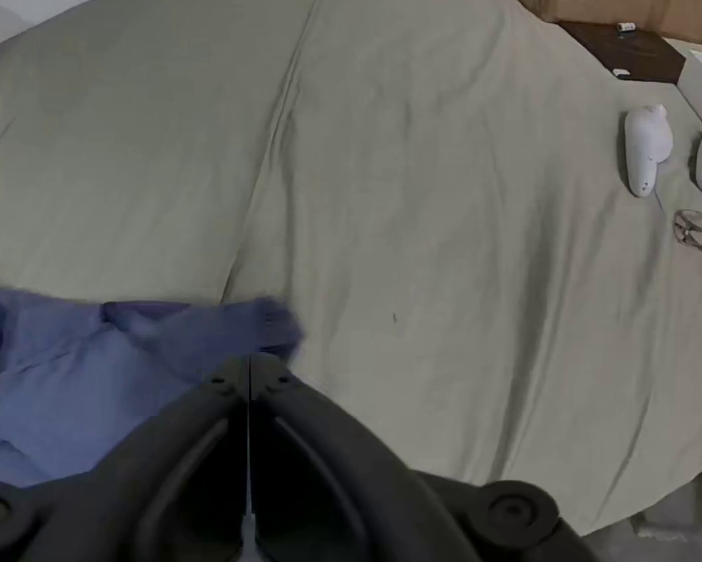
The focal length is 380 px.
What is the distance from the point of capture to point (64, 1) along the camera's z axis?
66.0 centimetres

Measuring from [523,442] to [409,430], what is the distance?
3.11 inches

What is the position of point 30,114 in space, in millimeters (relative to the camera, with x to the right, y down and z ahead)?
(-513, -257, 409)

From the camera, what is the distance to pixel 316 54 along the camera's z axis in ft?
1.36

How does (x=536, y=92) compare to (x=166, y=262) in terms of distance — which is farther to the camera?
(x=536, y=92)

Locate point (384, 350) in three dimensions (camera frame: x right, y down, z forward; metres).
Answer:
(0.024, 0.047, 0.257)

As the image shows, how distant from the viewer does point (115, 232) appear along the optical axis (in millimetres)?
300

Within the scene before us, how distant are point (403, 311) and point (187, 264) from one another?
172 millimetres

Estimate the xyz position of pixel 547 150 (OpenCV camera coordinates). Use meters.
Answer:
(0.203, -0.115, 0.337)

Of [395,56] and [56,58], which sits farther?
[56,58]

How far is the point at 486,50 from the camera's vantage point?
1.362 ft

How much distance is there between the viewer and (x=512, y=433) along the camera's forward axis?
23.1 cm

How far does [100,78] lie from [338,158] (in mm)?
438

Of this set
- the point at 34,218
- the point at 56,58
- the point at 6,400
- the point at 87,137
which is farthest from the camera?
the point at 56,58

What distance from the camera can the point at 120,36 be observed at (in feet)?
1.66

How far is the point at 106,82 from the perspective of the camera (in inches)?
16.70

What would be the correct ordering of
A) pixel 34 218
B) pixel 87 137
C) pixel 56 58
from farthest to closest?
pixel 56 58 → pixel 87 137 → pixel 34 218

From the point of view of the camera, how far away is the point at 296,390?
0.09 metres

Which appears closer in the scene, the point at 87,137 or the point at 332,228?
the point at 332,228

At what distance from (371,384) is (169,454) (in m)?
0.19

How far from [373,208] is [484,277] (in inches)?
4.13

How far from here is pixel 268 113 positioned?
1.197ft

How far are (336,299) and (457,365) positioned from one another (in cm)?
9.7
